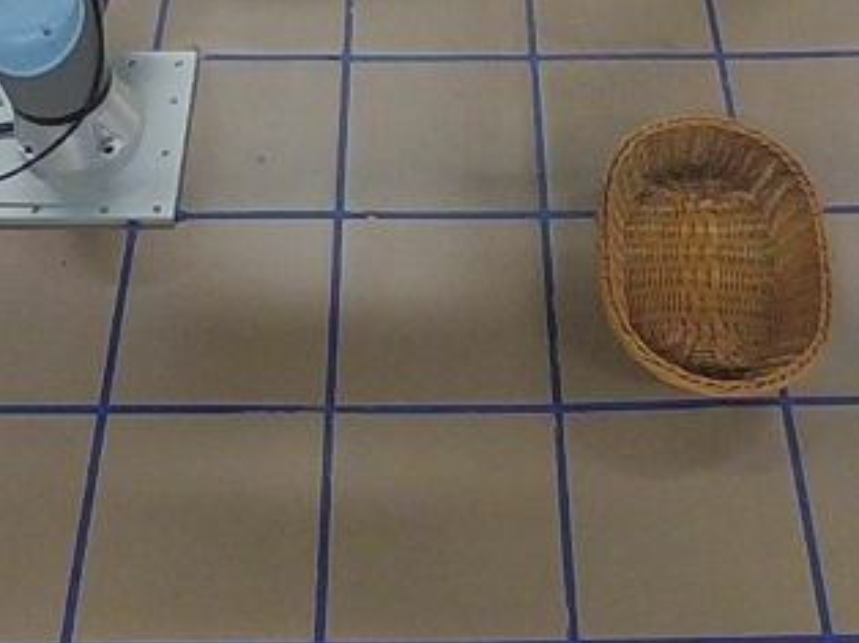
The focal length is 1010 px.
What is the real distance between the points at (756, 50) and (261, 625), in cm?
91.3
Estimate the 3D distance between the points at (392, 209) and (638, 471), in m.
0.409
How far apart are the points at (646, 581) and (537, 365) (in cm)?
24.6
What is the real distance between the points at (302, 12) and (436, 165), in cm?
30.8
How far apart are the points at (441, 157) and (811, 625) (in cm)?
64.5
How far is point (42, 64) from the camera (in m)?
1.039
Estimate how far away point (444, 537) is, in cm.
99.9
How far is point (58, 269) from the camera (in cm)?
115.1
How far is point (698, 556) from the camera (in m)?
0.985
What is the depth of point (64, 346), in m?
1.103
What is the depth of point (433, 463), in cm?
103.5
